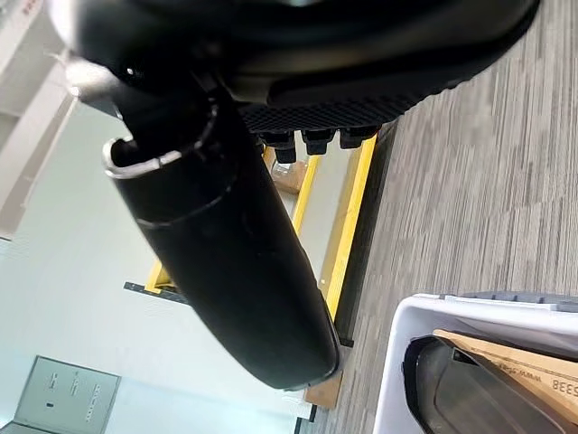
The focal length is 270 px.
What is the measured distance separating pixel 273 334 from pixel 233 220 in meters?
0.037

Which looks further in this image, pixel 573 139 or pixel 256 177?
pixel 573 139

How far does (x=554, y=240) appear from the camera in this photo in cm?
69.7

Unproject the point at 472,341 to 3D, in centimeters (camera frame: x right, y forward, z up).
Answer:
(22.4, 33.2, -14.2)

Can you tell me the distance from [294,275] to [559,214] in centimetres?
93.9

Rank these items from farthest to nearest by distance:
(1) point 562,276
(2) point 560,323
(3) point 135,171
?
(1) point 562,276 → (2) point 560,323 → (3) point 135,171

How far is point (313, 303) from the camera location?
8.4cm

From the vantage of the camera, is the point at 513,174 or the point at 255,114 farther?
the point at 513,174

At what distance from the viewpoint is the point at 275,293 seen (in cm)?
7.3

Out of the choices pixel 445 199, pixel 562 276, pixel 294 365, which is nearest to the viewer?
pixel 294 365

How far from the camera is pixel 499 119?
1.008 metres

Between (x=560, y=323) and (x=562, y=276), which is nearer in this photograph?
(x=560, y=323)

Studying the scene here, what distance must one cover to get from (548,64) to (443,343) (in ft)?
3.346

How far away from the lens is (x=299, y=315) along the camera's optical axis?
0.080 meters

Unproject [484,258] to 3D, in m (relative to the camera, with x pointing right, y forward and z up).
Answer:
(0.647, 0.902, -0.110)

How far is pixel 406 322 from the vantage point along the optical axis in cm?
44.4

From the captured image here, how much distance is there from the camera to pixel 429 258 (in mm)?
1198

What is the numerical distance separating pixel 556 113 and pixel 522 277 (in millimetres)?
483

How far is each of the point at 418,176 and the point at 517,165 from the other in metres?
0.620

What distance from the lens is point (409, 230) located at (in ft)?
4.709

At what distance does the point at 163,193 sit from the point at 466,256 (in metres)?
1.151

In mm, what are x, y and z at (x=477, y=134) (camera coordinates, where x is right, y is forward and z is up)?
(770, 1115, 369)

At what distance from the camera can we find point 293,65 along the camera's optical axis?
2.03 inches
